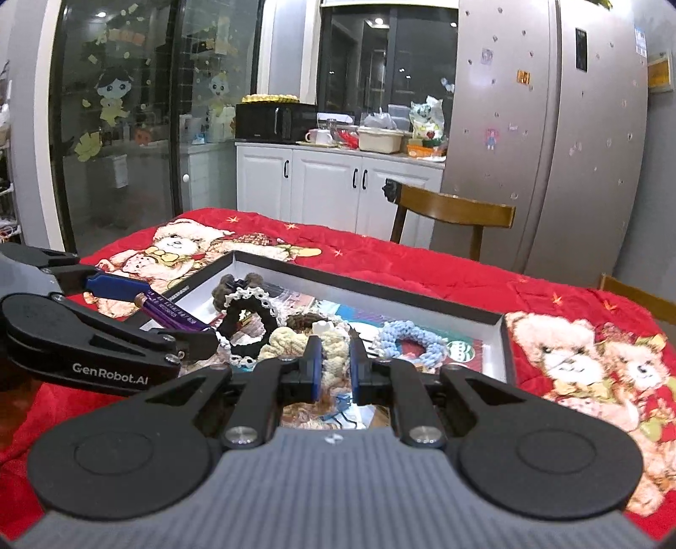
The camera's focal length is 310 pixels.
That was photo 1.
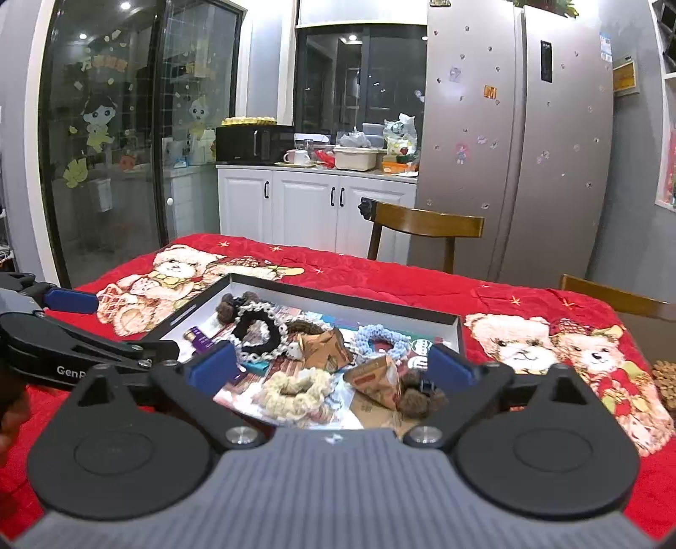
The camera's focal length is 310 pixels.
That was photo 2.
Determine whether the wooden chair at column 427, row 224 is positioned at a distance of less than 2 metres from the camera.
Yes.
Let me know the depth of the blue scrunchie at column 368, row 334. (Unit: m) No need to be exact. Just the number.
0.35
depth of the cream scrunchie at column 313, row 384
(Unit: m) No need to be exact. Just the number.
0.26
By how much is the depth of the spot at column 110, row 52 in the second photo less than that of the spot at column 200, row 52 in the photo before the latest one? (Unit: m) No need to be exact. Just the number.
0.47
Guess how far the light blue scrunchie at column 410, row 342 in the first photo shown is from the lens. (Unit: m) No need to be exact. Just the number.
0.29
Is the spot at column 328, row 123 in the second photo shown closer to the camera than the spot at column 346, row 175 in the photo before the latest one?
No.
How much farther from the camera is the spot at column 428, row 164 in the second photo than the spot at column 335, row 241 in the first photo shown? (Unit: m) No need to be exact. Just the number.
0.74
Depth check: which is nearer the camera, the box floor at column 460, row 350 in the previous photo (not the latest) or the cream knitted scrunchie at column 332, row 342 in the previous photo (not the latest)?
cream knitted scrunchie
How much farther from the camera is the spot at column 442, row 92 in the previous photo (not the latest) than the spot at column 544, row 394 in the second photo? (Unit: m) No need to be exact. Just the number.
1.67
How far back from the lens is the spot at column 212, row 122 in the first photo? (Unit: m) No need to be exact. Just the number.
1.82
